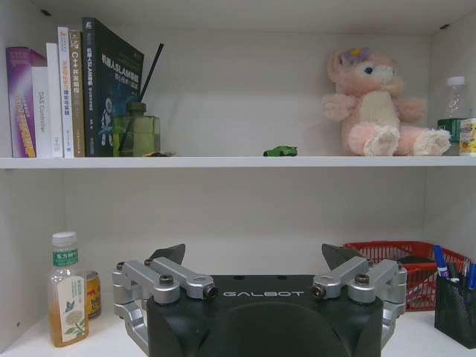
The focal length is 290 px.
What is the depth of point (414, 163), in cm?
54.7
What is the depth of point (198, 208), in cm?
76.9
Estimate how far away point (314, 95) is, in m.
0.77
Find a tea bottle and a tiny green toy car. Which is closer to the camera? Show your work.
Tea bottle: pixel (66, 301), depth ≈ 53.2 cm
Tiny green toy car: pixel (281, 150), depth ≈ 62.4 cm
Comparison: 53.2 < 62.4
Closer to the camera: tea bottle
